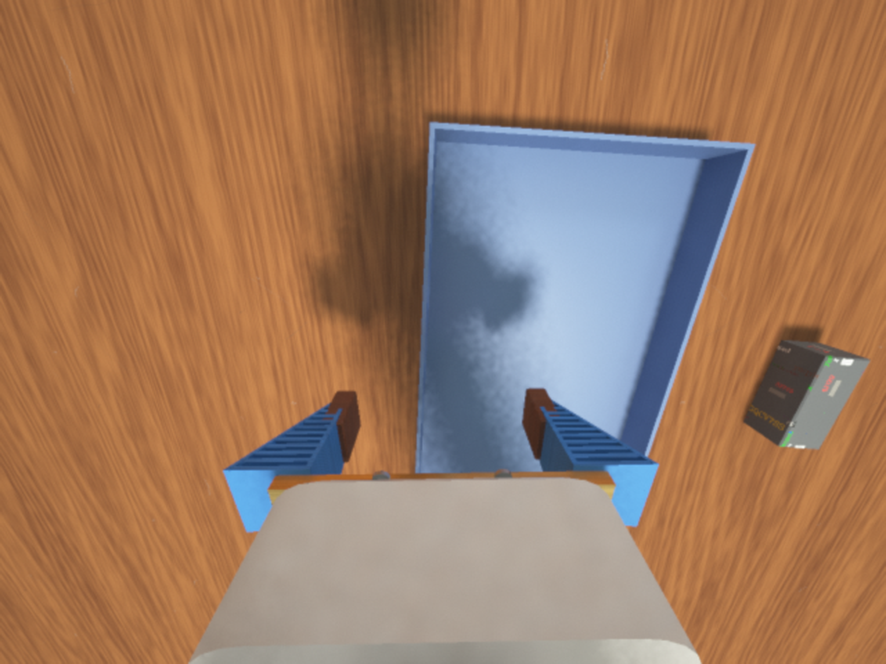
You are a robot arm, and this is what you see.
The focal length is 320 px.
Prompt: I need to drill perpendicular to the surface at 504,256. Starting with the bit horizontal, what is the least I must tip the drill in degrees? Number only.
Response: 90

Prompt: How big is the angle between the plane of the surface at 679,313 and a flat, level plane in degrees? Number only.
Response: 90

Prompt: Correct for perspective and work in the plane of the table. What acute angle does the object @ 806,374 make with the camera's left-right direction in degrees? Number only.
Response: 86

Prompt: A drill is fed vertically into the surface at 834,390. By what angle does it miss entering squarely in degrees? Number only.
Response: 0

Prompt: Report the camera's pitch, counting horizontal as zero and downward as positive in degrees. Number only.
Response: 70

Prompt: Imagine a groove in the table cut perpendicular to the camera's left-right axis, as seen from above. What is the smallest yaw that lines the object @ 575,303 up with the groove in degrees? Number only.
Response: 0

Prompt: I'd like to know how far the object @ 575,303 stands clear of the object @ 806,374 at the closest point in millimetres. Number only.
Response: 77

